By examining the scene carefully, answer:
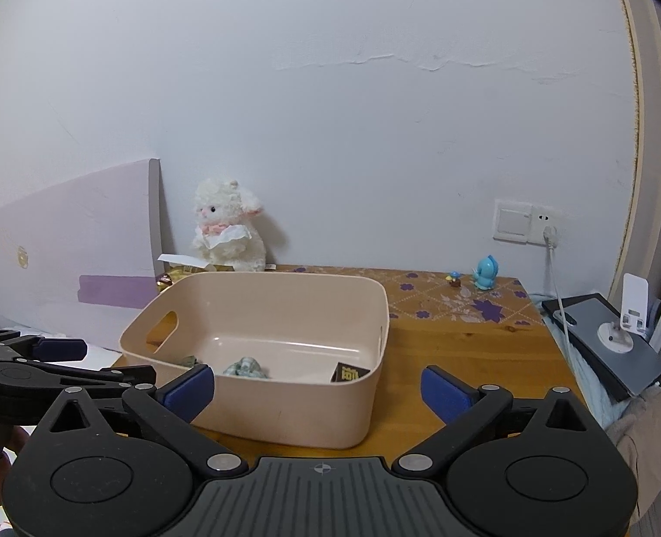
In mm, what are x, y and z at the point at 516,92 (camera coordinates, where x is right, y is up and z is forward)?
(385, 376, 525)

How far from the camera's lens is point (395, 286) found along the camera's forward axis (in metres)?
0.660

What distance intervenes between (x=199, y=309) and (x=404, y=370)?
322 mm

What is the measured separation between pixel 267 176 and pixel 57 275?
0.822 m

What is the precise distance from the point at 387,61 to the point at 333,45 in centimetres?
11.4

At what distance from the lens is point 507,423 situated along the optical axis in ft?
0.254

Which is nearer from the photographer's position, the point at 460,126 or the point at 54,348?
the point at 54,348

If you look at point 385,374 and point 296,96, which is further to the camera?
point 296,96

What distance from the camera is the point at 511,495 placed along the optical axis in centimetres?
4.1

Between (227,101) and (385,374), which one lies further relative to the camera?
(227,101)

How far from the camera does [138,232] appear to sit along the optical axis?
0.714 meters

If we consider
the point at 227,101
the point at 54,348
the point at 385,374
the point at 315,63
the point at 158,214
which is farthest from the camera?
the point at 158,214

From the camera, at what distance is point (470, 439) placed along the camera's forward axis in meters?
0.063

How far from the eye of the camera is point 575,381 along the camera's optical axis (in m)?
0.370

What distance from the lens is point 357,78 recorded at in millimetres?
580

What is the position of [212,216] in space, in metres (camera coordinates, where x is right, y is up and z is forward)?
(-0.240, 0.109, 0.631)

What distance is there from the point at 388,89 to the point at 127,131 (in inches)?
26.09

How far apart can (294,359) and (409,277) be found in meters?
0.342

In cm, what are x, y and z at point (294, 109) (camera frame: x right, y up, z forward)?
(-7.3, 33.6, 62.6)

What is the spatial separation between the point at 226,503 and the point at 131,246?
0.850 m

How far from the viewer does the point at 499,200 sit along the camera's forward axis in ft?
2.063

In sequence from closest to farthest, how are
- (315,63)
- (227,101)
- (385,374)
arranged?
(385,374) < (315,63) < (227,101)

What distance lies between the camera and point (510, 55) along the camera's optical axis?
0.493 metres
